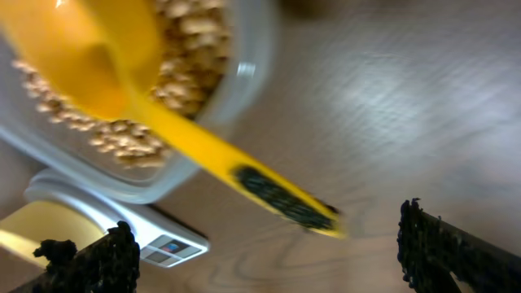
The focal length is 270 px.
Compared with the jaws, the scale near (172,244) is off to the left.
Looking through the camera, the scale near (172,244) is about 34.1 centimetres away.
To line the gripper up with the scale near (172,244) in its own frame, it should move 11.1 centimetres left and 18.8 centimetres down.
